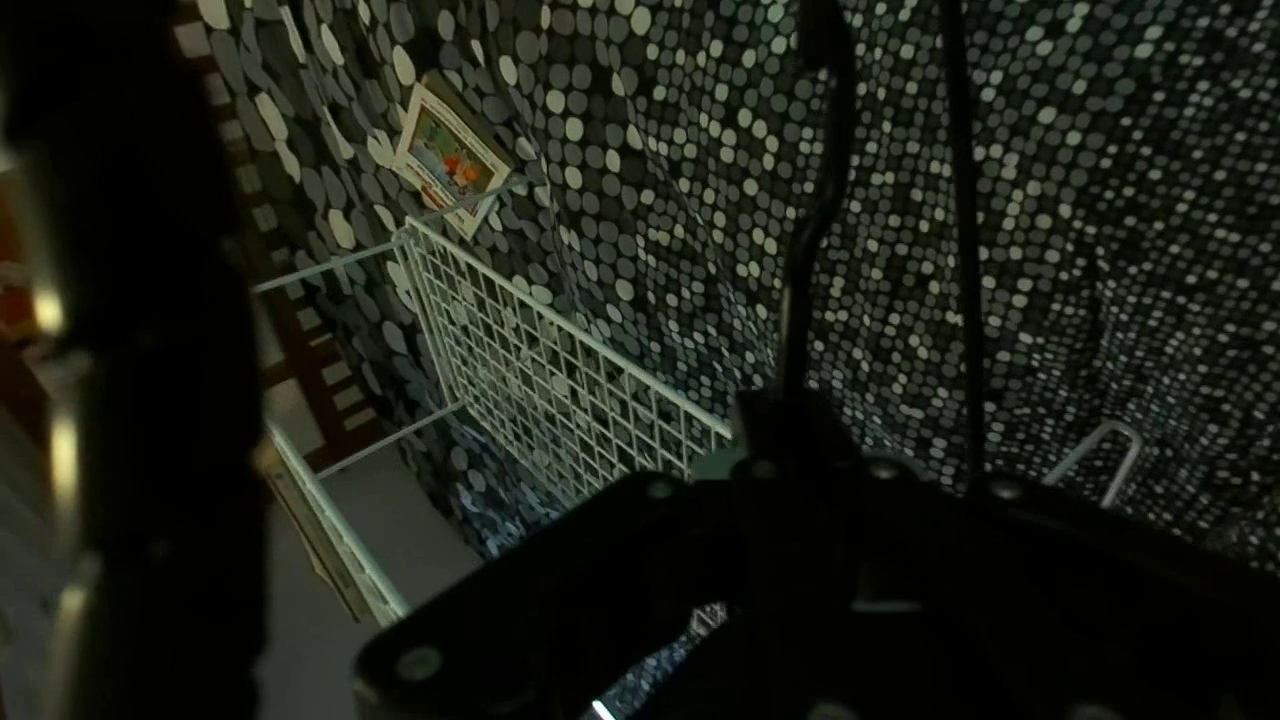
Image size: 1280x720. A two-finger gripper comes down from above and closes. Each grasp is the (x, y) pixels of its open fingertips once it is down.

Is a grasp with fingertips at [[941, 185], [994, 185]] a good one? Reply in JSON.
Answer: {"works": false, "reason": "slips"}

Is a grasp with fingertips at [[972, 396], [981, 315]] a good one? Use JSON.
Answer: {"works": false, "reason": "too_narrow"}

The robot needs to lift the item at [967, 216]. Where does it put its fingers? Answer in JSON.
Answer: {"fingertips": [[953, 320], [1005, 326]]}

